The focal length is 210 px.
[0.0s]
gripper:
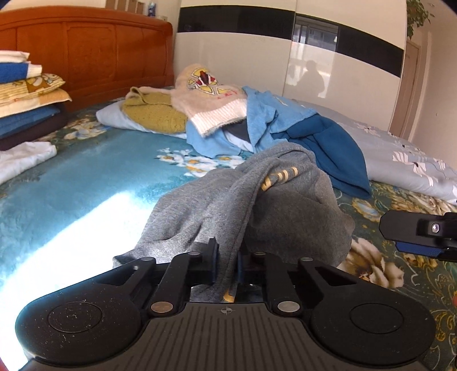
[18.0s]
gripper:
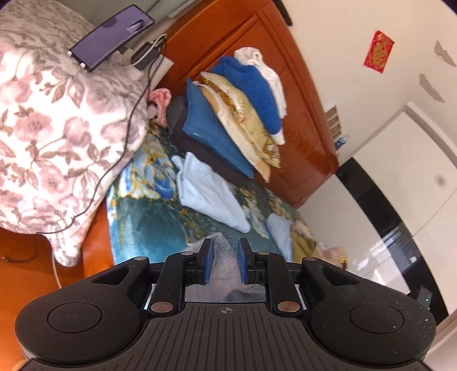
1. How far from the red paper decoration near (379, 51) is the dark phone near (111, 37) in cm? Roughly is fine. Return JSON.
{"answer_cm": 174}
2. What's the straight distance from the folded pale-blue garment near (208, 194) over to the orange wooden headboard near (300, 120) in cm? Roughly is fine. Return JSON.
{"answer_cm": 82}
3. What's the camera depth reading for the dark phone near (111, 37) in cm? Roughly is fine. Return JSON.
{"answer_cm": 26}
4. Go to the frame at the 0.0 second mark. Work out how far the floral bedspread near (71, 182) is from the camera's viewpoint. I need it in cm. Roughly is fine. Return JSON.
{"answer_cm": 34}
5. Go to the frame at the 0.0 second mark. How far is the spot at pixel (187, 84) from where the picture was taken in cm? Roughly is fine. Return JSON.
{"answer_cm": 64}
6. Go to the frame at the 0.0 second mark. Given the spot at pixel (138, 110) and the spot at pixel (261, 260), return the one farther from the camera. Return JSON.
{"answer": "spot at pixel (138, 110)"}
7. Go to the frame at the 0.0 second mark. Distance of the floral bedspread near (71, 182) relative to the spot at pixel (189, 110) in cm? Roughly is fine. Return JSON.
{"answer_cm": 32}
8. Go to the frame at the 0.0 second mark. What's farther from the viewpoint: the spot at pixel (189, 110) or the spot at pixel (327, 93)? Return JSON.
{"answer": "spot at pixel (327, 93)"}
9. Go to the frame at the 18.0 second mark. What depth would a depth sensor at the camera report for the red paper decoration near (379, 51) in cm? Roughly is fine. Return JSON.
{"answer_cm": 101}
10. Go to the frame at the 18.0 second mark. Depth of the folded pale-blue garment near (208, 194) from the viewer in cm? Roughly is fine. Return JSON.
{"answer_cm": 51}
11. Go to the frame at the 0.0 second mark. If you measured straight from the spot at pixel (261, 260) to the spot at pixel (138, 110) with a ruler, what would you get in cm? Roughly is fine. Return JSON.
{"answer_cm": 62}
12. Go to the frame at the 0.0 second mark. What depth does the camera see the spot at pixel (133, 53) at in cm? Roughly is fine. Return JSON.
{"answer_cm": 106}
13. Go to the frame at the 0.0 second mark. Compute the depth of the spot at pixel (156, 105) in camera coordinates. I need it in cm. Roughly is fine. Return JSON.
{"answer_cm": 57}
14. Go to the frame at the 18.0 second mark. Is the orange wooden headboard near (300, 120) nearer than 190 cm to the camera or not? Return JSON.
{"answer": true}
